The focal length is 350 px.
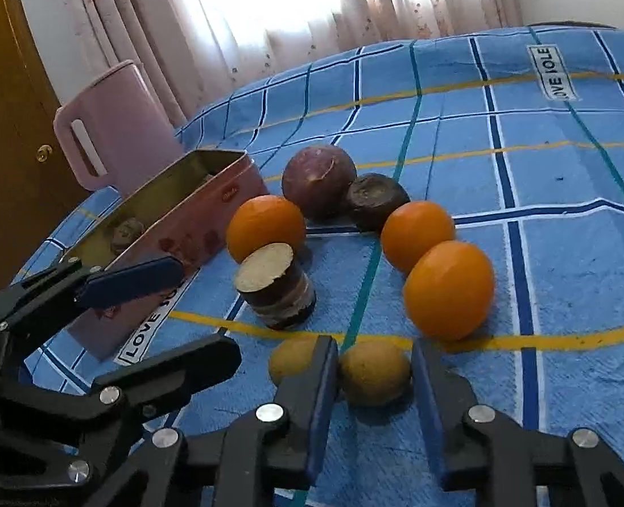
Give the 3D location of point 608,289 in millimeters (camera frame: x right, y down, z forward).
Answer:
(117, 15, 102)

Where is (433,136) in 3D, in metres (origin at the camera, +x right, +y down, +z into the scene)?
(0.098, -0.098, 0.266)

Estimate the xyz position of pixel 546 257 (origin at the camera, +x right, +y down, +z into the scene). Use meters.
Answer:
(0.104, 0.002, 0.131)

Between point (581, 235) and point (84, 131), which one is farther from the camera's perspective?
point (84, 131)

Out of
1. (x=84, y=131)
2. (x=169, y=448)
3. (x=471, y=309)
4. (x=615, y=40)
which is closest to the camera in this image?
(x=169, y=448)

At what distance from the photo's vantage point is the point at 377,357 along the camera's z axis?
0.113 m

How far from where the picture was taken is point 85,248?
317 millimetres

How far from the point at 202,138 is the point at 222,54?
682 mm

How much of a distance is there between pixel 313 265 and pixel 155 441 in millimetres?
145

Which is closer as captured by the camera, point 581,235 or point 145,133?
point 581,235

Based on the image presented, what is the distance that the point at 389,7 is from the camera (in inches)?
49.19

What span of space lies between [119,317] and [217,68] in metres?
1.086

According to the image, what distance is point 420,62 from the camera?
350 mm

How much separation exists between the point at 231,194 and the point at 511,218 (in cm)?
19.4

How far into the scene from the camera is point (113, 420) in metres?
0.083

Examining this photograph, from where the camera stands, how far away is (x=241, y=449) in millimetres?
66

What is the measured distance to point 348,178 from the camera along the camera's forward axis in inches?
8.26

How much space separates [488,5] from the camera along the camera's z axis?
58.26 inches

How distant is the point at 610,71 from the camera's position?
0.740 ft

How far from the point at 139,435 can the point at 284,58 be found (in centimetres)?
136.8

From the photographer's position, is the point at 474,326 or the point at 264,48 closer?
the point at 474,326

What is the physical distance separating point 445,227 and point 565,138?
5.84 inches

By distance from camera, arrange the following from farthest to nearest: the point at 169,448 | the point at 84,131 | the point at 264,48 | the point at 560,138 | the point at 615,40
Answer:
the point at 264,48 > the point at 84,131 > the point at 615,40 > the point at 560,138 > the point at 169,448
